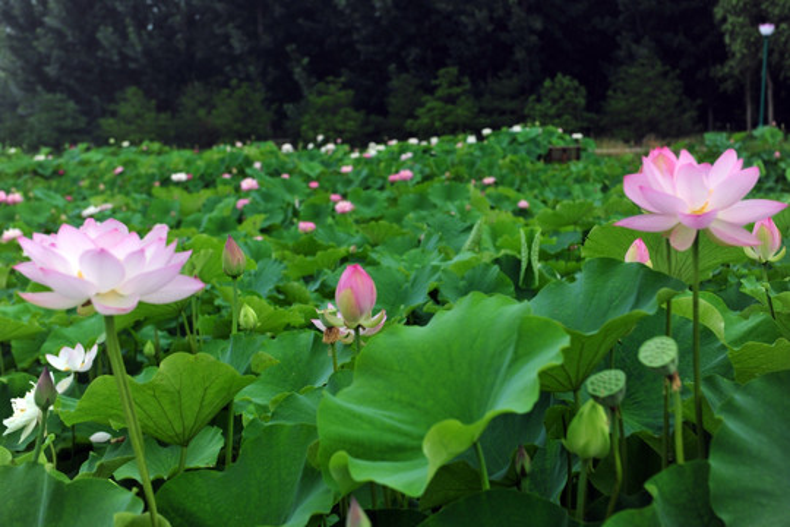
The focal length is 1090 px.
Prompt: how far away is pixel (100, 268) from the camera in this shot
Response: Depth: 140 centimeters.

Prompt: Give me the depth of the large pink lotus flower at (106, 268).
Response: Its depth is about 140 centimeters.

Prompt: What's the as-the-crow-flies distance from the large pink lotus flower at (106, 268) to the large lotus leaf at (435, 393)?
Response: roughly 47 centimeters

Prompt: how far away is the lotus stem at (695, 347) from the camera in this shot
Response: Its depth is about 144 centimeters.

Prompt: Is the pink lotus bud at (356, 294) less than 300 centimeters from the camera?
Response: Yes.

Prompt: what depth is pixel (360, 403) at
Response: 150 centimeters, roughly.

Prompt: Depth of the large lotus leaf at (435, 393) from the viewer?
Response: About 149 centimeters.

